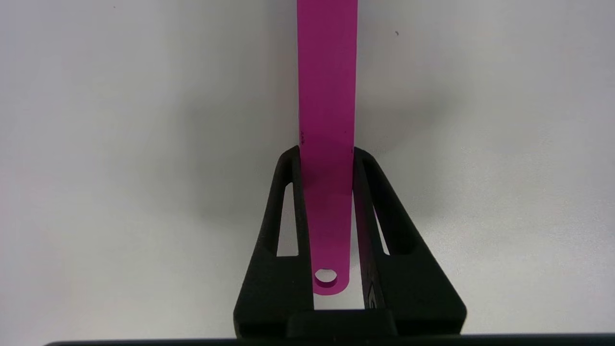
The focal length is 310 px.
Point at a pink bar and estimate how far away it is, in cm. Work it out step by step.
Position in the image: (326, 96)
Edges: (299, 147), (353, 147)
Span in pixels = 353 - 299 = 54 px
Actual span ~ 1.9 cm
Depth = focal length * actual span / span in pixels = 310 * 1.9 / 54 = 10.9 cm
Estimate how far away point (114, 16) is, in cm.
11.9
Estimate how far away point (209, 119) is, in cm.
12.9
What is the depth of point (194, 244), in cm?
14.5
